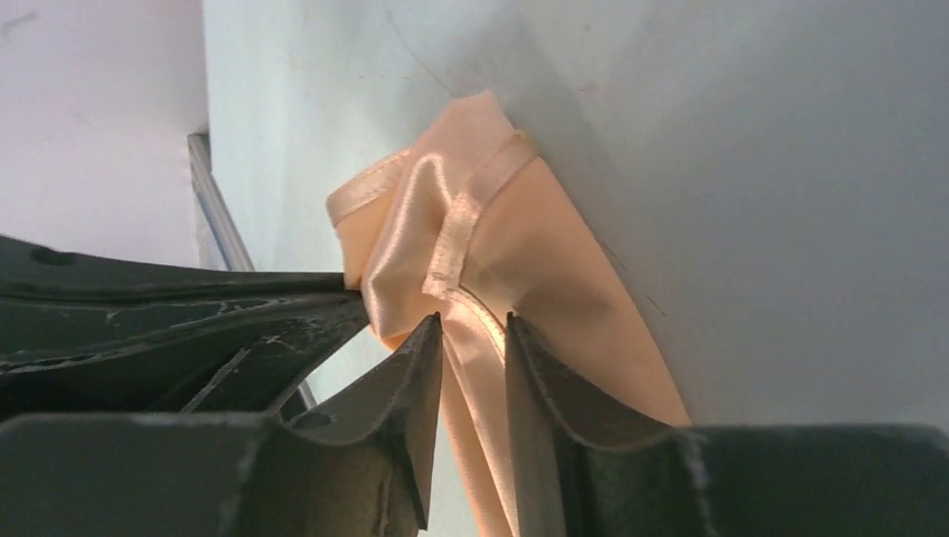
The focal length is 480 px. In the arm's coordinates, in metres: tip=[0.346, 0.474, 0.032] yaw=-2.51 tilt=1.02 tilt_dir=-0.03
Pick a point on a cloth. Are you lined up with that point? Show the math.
Cloth: at (469, 243)
Spot straight below the gripper: (473, 323)
Gap right in the picture: about 0.005 m
Gap up in the picture: about 0.027 m
Picture right, in the arm's axes = (cos(yaw), sin(yaw)) = (cos(-2.51), sin(-2.51)) = (-0.807, -0.590)
Picture up, in the arm's axes = (-sin(yaw), cos(yaw)) = (0.590, -0.807)
Move = gap right * picture right + gap up * picture up = 0.005 * (-0.807, -0.590) + 0.027 * (0.590, -0.807) = (0.012, -0.025) m
Target = tip + move = (0.346, 0.474) + (0.012, -0.025) = (0.358, 0.449) m
Length of the move = sqrt(0.012^2 + (-0.025)^2) = 0.028 m
Lined up (within 0.02 m)? 0.028 >= 0.02, so no
